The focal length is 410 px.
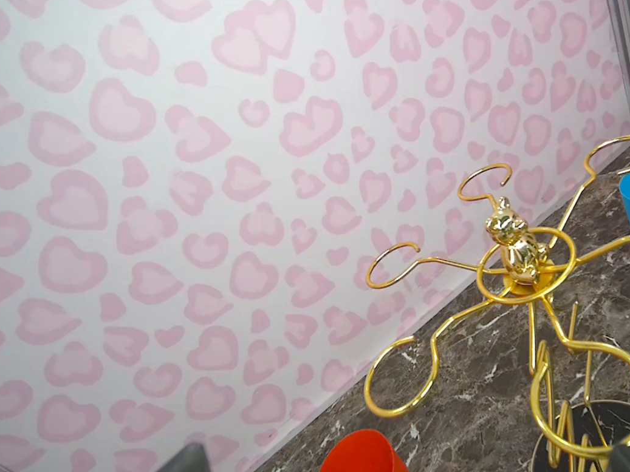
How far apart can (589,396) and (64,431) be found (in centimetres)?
70.7

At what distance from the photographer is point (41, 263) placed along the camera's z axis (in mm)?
605

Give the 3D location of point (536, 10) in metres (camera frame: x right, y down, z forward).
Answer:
(0.384, -0.370, 0.644)

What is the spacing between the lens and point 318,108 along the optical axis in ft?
2.04

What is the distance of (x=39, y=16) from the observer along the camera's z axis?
54.4 cm

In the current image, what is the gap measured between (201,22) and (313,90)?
0.16m

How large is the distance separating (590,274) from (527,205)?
0.709 feet

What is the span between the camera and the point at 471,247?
0.73m

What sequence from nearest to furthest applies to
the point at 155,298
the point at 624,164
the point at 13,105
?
the point at 13,105 → the point at 155,298 → the point at 624,164

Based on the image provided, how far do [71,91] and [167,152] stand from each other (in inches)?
4.61

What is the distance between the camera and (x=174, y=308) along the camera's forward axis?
652 millimetres

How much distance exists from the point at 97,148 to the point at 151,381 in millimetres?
317

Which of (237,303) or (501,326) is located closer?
(501,326)

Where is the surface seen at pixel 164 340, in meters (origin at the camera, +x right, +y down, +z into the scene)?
(-0.208, 0.143, 0.660)

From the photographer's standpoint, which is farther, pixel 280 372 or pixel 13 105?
pixel 280 372

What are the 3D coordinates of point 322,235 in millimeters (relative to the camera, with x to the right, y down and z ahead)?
(18, -1, 670)

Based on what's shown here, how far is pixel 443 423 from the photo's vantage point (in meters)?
0.54

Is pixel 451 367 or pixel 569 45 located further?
pixel 569 45

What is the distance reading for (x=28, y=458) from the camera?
0.66 meters

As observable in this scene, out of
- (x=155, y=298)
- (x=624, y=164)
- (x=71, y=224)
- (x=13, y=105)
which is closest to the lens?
(x=13, y=105)

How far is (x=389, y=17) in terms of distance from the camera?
0.61 m

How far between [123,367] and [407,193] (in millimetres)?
489

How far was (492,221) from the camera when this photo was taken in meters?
0.24
